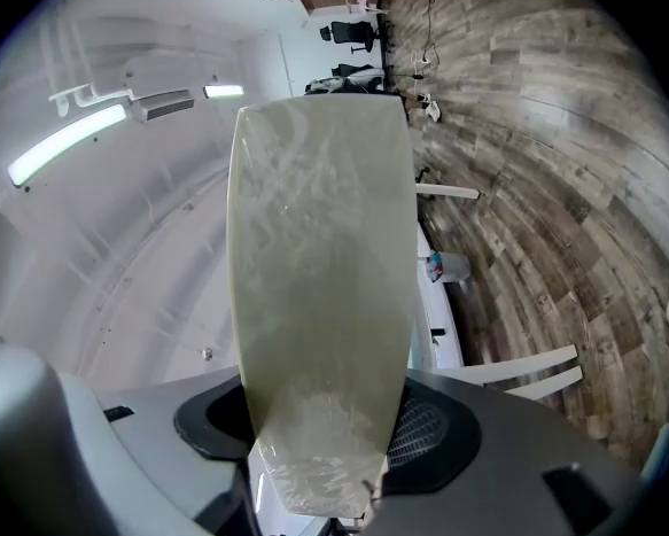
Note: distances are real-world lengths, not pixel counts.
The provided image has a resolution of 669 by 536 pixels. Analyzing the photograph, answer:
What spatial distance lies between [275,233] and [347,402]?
0.079 metres

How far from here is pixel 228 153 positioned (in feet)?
10.019

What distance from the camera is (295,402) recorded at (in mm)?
65

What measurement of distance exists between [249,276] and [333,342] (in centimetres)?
4.2

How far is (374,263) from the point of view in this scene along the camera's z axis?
0.210 ft

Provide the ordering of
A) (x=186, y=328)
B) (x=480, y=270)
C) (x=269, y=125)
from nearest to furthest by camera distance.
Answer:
(x=269, y=125)
(x=480, y=270)
(x=186, y=328)

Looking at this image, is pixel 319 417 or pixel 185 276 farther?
pixel 185 276

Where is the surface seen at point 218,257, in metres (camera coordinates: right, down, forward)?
(-2.238, -0.225, 2.953)

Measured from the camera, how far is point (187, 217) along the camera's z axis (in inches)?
89.02

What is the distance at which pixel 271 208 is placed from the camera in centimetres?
6.1

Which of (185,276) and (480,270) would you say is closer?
(480,270)

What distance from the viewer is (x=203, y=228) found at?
265.5 centimetres

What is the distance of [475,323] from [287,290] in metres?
1.476

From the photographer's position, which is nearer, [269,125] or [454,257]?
[269,125]

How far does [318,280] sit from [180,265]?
320.3cm

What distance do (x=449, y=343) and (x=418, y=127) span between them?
264.1 centimetres

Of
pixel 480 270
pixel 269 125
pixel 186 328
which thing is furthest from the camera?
pixel 186 328

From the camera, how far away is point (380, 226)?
0.208ft

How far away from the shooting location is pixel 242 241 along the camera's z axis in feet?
0.202

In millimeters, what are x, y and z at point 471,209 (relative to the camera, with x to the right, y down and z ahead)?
(1053, -460, 1131)

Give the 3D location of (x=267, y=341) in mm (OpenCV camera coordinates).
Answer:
(-27, 30, 64)

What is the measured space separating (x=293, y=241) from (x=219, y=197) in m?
3.997

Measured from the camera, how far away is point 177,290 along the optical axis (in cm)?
206.1
